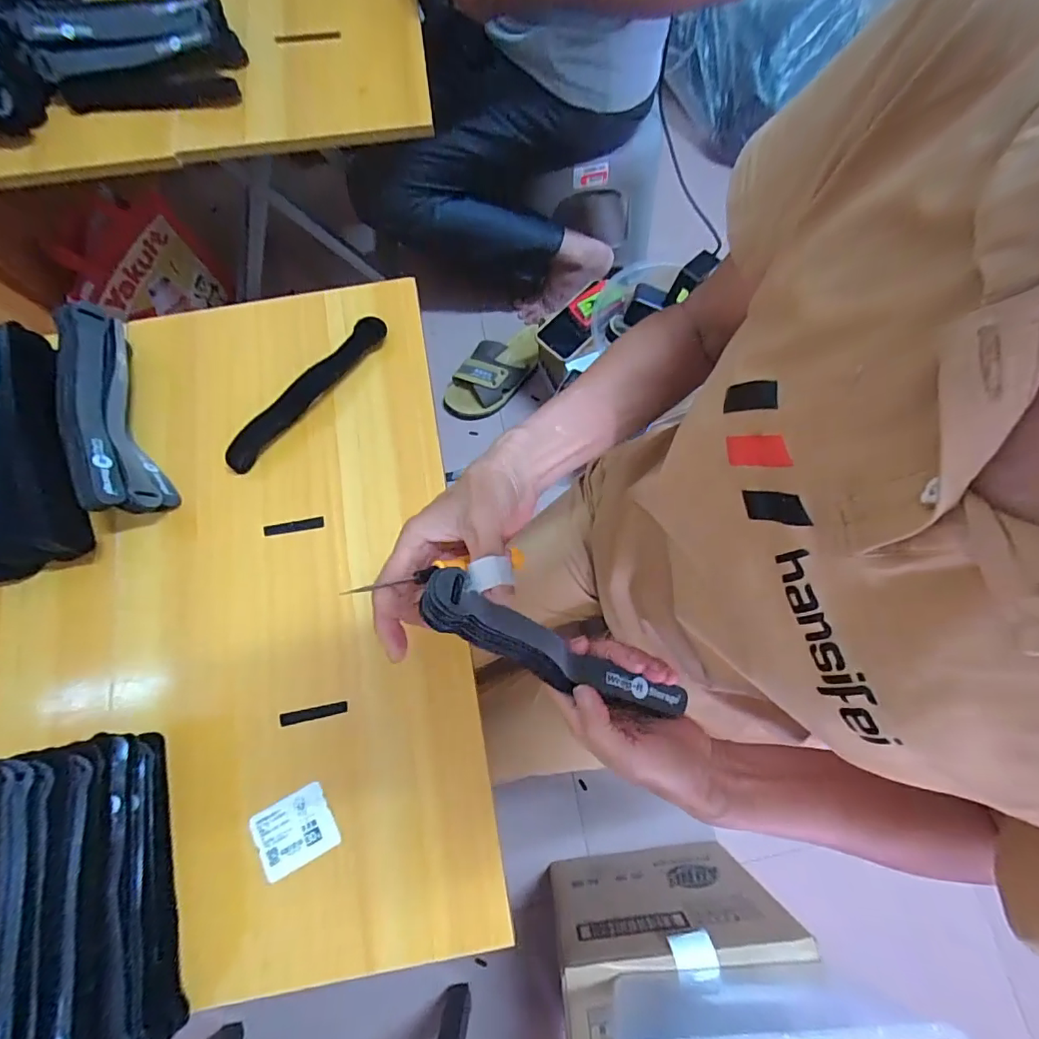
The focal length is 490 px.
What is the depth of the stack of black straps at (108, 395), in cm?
43.9
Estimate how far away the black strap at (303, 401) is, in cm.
47.2
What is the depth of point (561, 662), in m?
0.289
